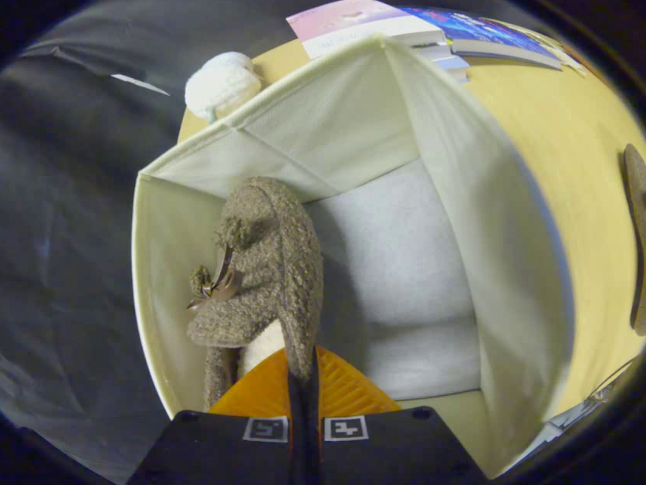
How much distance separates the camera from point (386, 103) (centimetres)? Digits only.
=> 14.1
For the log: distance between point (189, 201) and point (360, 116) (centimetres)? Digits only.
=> 15.7
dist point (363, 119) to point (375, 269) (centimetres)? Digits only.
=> 15.2
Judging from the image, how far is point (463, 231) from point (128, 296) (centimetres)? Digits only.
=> 63.8
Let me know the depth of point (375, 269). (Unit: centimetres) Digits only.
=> 23.6
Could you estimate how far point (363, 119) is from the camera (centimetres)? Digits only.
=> 15.3
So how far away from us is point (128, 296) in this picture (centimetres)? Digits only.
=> 44.7
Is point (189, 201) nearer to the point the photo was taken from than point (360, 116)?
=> Nope
